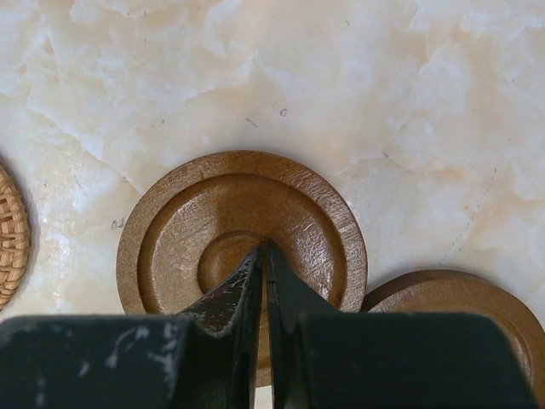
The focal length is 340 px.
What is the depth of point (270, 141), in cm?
14.7
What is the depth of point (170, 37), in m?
0.137
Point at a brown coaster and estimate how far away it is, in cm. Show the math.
Position in the image: (190, 232)
Endpoints: (122, 232), (358, 230)
Span in pixels = √((358 − 122)² + (232 − 230)²) = 236 px
Real span ≈ 10.1 cm
Distance = focal length × real span / span in pixels = 340 × 10.1 / 236 = 14.6 cm
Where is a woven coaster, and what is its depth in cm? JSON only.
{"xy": [14, 221], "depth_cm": 14.3}
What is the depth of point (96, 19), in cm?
13.5
